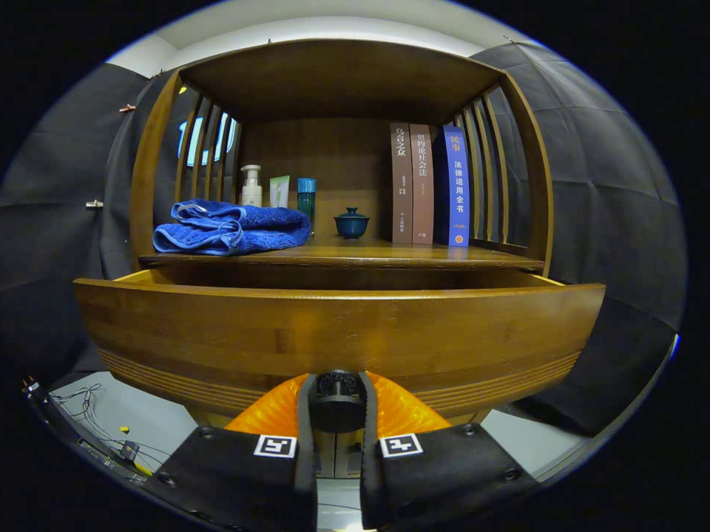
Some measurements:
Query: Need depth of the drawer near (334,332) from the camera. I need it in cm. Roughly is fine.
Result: roughly 13 cm
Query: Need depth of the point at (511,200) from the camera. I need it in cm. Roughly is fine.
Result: roughly 74 cm
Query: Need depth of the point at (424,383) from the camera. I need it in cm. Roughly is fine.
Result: roughly 14 cm
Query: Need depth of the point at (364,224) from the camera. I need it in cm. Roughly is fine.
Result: roughly 47 cm
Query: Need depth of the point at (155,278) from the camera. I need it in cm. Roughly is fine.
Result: roughly 23 cm
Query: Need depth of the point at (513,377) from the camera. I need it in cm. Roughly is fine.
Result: roughly 15 cm
